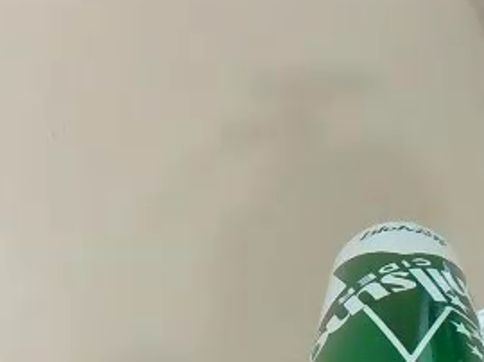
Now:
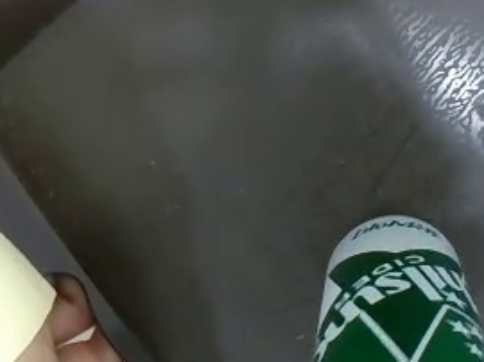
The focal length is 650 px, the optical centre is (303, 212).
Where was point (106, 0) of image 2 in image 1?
out of view
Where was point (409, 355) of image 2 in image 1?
moved
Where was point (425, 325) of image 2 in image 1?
on the gripper
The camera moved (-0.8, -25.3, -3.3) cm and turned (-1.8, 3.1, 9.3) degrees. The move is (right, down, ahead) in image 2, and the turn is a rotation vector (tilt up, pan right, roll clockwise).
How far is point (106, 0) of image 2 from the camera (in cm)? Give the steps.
In image 1: out of view, so can't triangulate
Depth by eye ≈ 25.6 cm
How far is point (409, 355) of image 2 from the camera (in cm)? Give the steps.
In image 1: it moved, so can't triangulate
Depth by eye ≈ 13.0 cm
